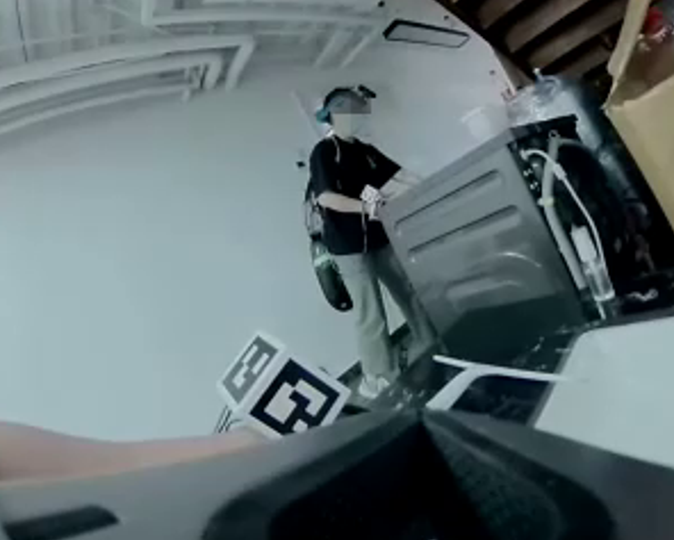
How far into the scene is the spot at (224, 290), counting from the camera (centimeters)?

215.7 cm

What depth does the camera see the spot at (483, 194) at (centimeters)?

75.6 cm

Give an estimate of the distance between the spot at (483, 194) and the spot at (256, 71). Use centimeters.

238.8 cm

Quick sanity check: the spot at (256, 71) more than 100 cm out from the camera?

yes

